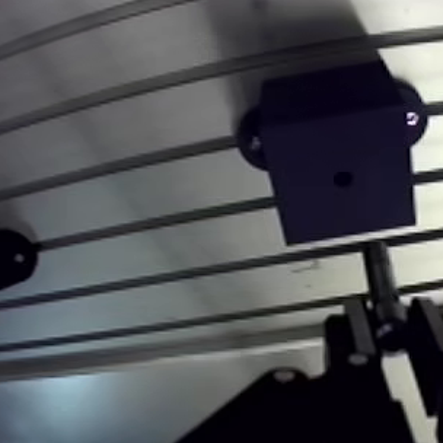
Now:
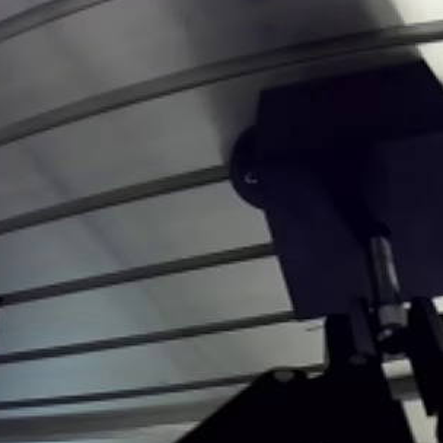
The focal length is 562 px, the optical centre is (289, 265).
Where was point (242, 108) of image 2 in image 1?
[247, 93]
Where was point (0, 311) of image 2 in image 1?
[41, 255]
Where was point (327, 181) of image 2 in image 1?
[308, 142]
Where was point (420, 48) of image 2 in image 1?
[379, 51]
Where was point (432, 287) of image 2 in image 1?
[384, 223]
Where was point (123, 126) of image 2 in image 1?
[156, 104]
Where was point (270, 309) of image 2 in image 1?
[268, 252]
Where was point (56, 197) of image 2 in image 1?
[98, 158]
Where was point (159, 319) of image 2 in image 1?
[173, 262]
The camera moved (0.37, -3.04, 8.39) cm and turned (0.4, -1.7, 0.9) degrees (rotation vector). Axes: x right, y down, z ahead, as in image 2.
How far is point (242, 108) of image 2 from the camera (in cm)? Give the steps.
In image 1: (247, 93)
Lens distortion: too large to triangulate
Depth ≈ 24.3 cm
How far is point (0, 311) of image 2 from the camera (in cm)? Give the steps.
In image 1: (41, 255)
Lens distortion: too large to triangulate
Depth ≈ 32.2 cm
